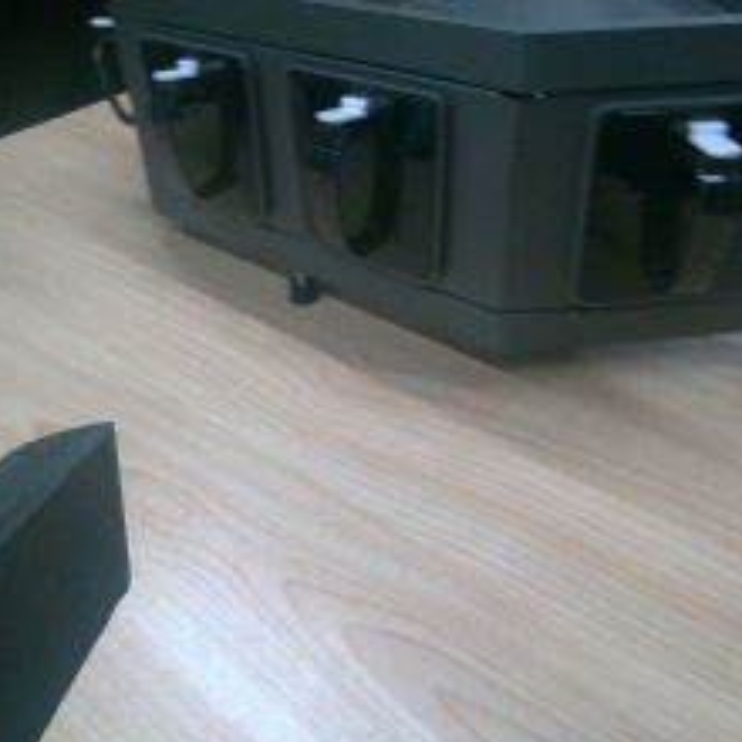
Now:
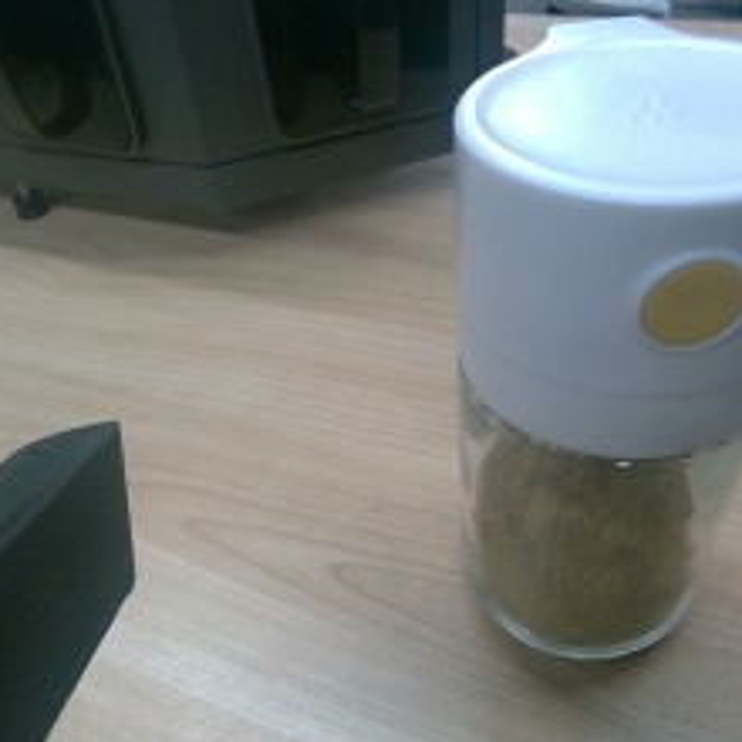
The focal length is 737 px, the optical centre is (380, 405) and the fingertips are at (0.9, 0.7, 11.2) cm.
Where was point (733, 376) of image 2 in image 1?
out of view
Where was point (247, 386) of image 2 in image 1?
[505, 550]
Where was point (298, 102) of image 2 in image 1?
[598, 267]
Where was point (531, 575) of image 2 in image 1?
out of view
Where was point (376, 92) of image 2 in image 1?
[690, 281]
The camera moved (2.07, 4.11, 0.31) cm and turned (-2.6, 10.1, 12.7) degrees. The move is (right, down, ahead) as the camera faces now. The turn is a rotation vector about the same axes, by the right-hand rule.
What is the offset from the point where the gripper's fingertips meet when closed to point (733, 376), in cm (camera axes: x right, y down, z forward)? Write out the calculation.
In image 1: out of view, so can't triangulate
Depth ≈ 12.1 cm
Right of the camera = (x - centre x) * depth / focal length = (733 - 380) * 12.1 / 737 = 5.8 cm
Down from the camera = (y - centre y) * depth / focal length = (376 - 405) * 12.1 / 737 = -0.5 cm
Offset = (right, down, depth) - fingertips = (5.8, -0.5, 12.1) - (0.9, 0.7, 11.2) = (4.9, -1.2, 0.9) cm
Would closing now pinch that exact spot? maybe
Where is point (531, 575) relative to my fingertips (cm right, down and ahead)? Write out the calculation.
In image 1: out of view, so can't triangulate
Depth ≈ 17.1 cm
Right of the camera = (x - centre x) * depth / focal length = (531 - 380) * 17.1 / 737 = 3.5 cm
Down from the camera = (y - centre y) * depth / focal length = (575 - 405) * 17.1 / 737 = 3.9 cm
Offset = (right, down, depth) - fingertips = (3.5, 3.9, 17.1) - (0.9, 0.7, 11.2) = (2.6, 3.2, 5.9) cm
Would closing now pinch that exact spot? no
